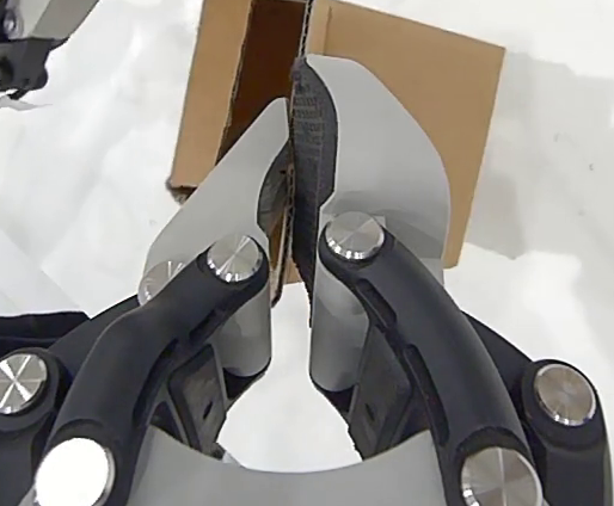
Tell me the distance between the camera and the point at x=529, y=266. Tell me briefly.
Around 238 millimetres.
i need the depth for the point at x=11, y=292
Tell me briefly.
Close to 1727 millimetres.
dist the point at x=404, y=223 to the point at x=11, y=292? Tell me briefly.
Somewhere around 1855 millimetres.
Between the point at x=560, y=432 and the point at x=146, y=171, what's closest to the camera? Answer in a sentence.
The point at x=560, y=432 is closer.
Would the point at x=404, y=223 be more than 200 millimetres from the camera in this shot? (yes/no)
No
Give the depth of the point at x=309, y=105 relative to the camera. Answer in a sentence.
It's about 108 millimetres away.
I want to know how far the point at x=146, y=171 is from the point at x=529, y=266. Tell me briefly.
Close to 249 millimetres.
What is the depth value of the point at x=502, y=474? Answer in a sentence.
That's 65 millimetres.
